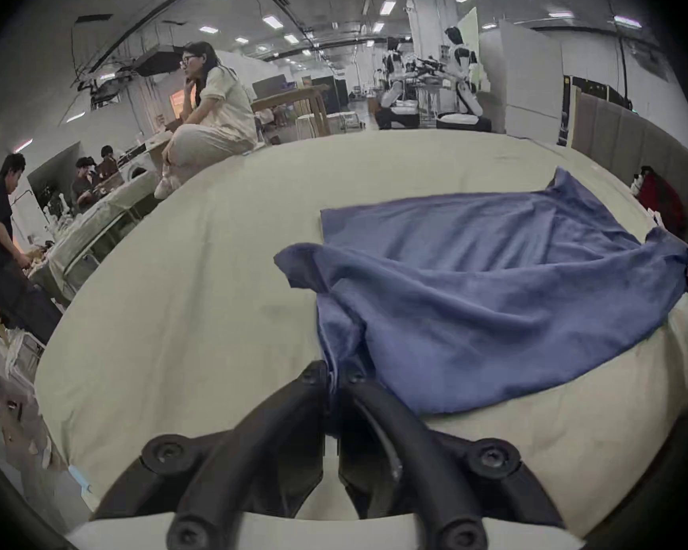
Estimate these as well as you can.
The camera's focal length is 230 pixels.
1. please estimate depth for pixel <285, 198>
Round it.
Close to 43 cm.
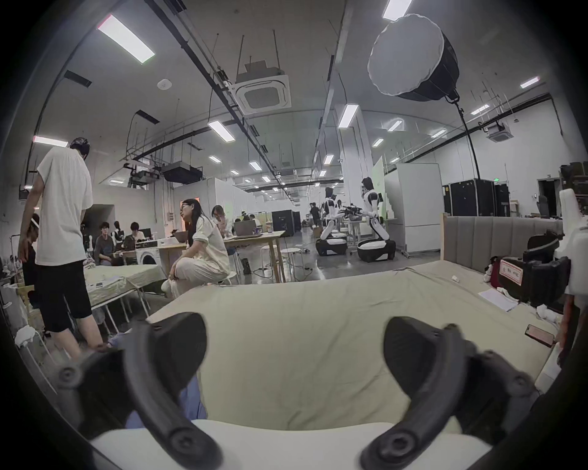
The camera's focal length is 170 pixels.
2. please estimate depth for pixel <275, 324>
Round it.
Close to 66 cm.
